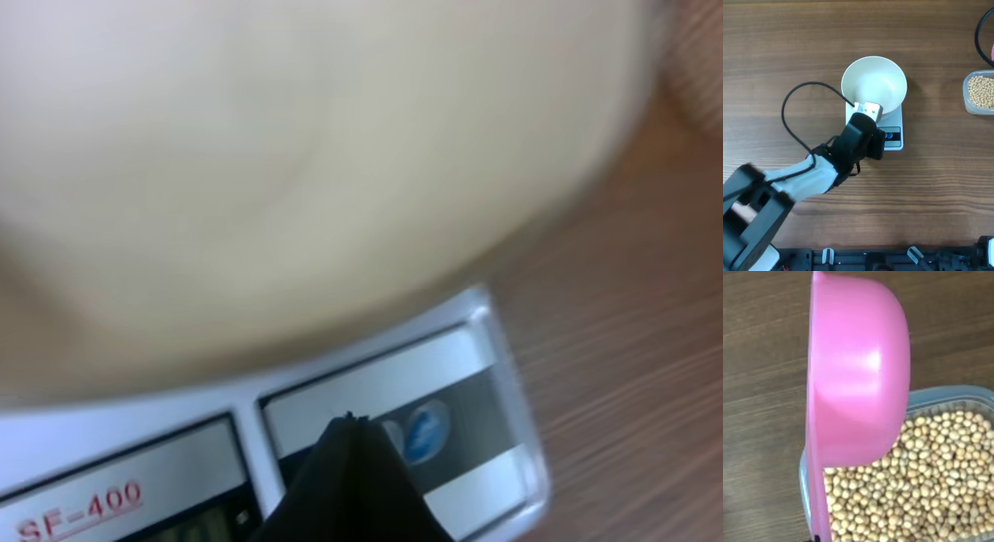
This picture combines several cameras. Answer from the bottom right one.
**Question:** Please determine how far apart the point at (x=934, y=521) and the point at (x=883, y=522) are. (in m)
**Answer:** 0.039

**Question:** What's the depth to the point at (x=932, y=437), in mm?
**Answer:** 330

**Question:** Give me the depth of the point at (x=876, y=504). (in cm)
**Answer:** 30.8

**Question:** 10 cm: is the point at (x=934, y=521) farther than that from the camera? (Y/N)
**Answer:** Y

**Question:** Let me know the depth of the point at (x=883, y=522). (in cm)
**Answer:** 30.5

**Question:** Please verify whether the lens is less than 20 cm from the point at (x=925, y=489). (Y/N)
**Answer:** N

